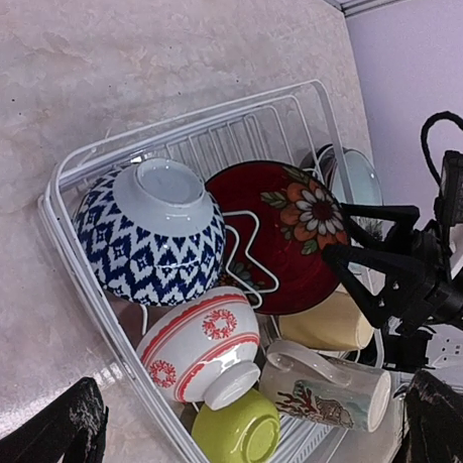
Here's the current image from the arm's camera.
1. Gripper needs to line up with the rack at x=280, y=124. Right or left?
right
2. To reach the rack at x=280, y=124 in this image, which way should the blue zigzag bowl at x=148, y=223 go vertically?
up
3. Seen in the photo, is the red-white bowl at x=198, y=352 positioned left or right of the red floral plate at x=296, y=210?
left
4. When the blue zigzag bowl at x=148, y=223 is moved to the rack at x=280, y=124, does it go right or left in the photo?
right
